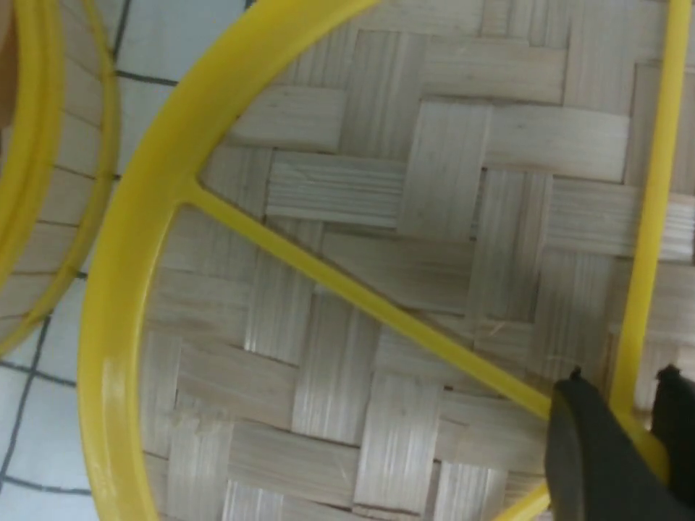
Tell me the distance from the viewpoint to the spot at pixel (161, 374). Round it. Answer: Approx. 15 centimeters
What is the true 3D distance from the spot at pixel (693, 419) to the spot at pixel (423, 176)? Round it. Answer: Approx. 7 centimeters
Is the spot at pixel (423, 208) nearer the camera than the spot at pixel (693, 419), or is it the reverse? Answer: The spot at pixel (693, 419)
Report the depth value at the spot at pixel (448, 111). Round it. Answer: Approx. 14 centimeters
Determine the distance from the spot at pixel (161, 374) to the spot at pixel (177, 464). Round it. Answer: Approx. 2 centimeters
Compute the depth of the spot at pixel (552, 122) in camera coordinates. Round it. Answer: Approx. 13 centimeters
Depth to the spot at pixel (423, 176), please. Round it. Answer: Approx. 14 centimeters
